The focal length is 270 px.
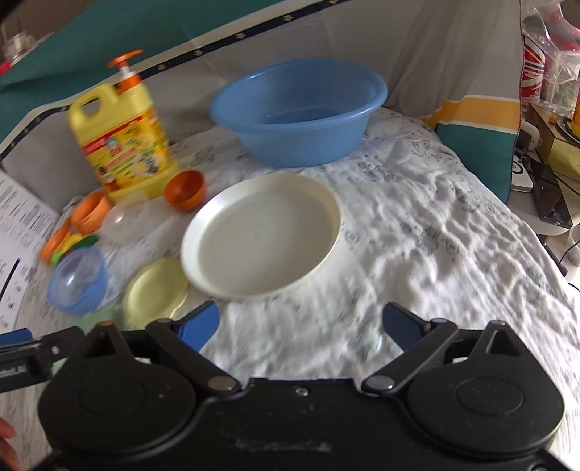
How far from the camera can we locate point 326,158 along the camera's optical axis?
0.37 metres

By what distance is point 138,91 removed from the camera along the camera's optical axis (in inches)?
12.12

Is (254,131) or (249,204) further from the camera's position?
(249,204)

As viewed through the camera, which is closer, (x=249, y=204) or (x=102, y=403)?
(x=102, y=403)

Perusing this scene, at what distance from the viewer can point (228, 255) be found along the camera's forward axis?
30.1 centimetres

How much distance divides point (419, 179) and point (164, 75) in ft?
1.73

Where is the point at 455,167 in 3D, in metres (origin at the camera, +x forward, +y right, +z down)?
(0.346, 0.232, -0.108)

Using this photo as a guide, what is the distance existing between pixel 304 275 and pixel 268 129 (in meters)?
0.17

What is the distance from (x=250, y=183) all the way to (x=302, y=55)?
11.72 inches

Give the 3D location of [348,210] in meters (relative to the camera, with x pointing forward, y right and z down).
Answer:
(0.314, 0.056, -0.034)

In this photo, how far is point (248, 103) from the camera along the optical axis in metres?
0.45

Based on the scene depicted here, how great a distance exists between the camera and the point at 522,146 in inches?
14.22

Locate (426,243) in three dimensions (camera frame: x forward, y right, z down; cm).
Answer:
(26.1, 13.3, 0.4)

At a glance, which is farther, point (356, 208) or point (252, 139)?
point (252, 139)

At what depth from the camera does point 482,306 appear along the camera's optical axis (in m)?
0.20

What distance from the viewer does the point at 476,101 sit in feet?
1.15

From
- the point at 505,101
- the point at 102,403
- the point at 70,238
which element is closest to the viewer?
the point at 102,403

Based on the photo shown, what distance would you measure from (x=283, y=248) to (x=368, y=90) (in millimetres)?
292

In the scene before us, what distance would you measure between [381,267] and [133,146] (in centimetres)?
39.8

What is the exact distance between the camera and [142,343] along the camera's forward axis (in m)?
0.08

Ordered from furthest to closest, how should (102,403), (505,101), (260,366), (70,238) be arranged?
(70,238) > (505,101) > (260,366) > (102,403)

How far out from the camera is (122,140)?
336 mm

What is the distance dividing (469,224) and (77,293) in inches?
21.31
